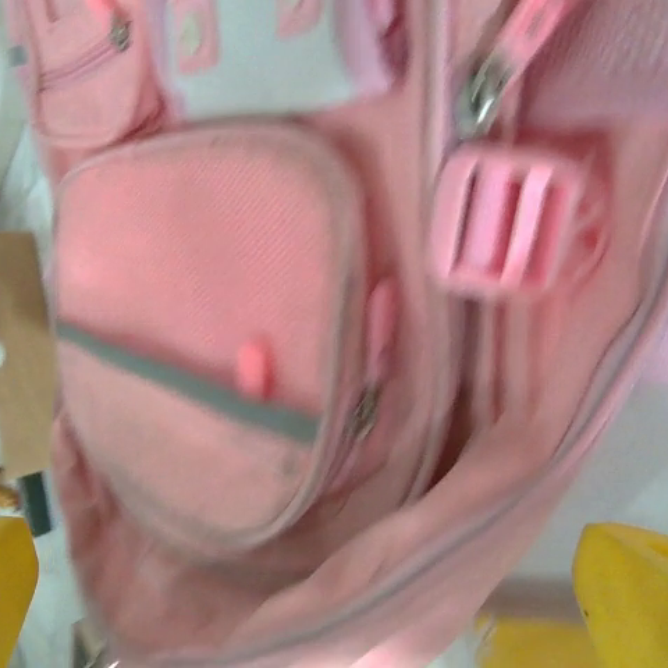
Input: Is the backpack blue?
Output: No, it is pink.
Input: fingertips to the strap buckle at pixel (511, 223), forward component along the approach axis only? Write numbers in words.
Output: three inches
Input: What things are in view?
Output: A pink backpack with pockets, zippers and a plastic buckle is in view, along with yellow gripper tips and a brown object at the left edge.
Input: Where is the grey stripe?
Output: The grey stripe is on the front pocket of the pink backpack.
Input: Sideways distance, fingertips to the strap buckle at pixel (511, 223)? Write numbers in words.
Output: right by two inches
